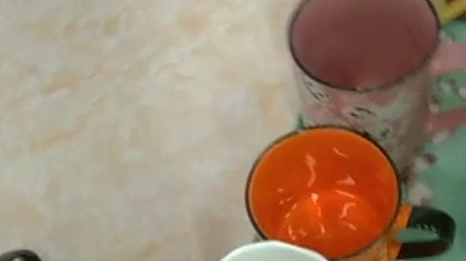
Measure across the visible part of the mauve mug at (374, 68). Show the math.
Actual span ~ 12.7 cm
Opposite edges: (299, 5), (446, 129)
Apparent span = sqrt((446 - 299)**2 + (129 - 5)**2) = 192 px
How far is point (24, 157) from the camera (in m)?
0.508
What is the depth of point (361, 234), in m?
0.438
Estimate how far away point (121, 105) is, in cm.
51.6
